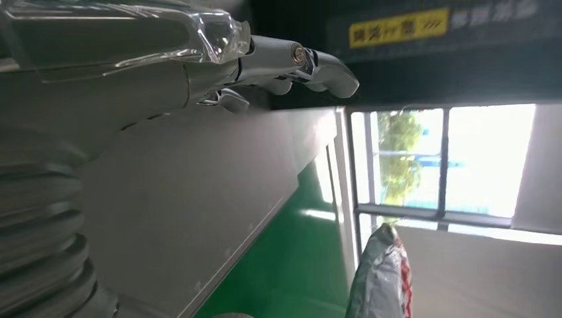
the spot at (259, 28) z-depth (millimeters): 345
